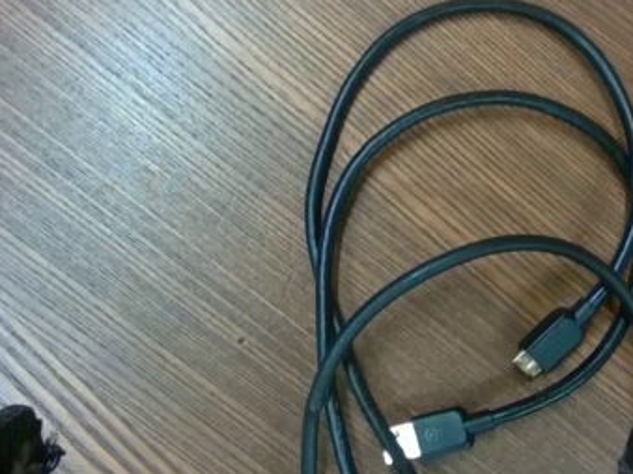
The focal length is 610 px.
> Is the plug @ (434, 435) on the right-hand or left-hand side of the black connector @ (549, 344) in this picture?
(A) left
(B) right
(A) left
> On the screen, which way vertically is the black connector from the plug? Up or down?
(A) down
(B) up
(B) up
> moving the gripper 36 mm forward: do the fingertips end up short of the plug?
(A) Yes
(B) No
(A) Yes
